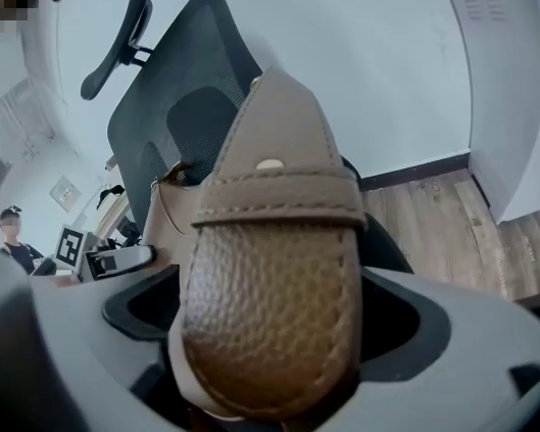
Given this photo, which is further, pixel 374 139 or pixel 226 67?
pixel 374 139

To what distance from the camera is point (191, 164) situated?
213 mm

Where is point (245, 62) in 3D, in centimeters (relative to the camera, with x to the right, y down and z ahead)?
(-3.0, -20.4, 14.5)

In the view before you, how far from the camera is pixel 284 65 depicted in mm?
327

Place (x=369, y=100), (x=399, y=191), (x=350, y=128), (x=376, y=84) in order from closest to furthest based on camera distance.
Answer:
(x=376, y=84), (x=369, y=100), (x=350, y=128), (x=399, y=191)

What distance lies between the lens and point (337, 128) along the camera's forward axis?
45.8 cm

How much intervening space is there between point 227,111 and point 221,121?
0.015 metres

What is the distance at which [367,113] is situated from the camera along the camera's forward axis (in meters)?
0.382

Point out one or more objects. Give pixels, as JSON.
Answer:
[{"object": "bag", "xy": [270, 315]}]

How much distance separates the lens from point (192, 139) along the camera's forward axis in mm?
204

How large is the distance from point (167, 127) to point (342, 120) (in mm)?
506

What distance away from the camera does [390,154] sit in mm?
469

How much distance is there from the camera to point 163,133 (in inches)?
8.99

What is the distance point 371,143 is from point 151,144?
66.4 centimetres

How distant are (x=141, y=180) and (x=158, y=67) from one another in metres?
0.277

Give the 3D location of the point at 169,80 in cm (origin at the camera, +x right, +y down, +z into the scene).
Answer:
(-19.8, -26.5, 19.8)

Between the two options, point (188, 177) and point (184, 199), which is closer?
point (184, 199)

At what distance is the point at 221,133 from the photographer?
0.183m
